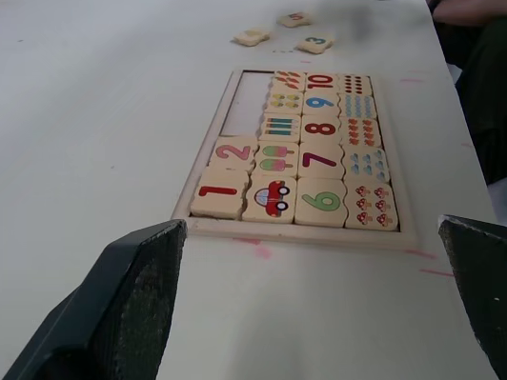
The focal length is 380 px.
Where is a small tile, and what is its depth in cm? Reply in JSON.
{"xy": [271, 195], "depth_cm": 21.7}
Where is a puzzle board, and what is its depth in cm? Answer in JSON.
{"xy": [295, 165], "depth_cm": 23.9}
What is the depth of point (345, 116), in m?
0.284
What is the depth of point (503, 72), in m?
0.776
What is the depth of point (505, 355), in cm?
7.4
